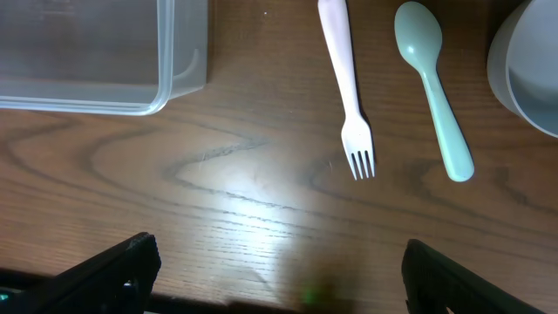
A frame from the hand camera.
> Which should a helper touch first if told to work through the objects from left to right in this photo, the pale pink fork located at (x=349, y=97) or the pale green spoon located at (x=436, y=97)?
the pale pink fork
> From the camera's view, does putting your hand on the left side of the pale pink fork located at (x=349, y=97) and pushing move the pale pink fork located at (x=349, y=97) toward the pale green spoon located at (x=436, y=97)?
yes
